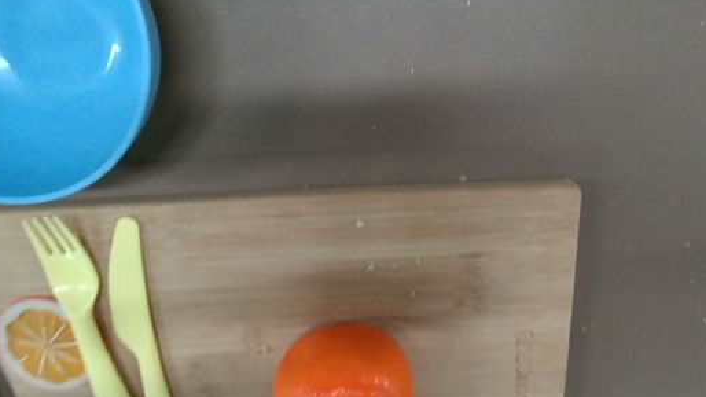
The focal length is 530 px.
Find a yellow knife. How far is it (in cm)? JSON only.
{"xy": [127, 282], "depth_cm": 28.3}
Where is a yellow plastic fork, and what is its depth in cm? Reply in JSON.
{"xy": [69, 268], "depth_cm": 27.7}
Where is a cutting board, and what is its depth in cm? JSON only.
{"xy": [459, 268], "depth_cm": 28.7}
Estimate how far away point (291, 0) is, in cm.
25.2
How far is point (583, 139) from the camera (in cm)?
27.9
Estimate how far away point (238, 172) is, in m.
0.280
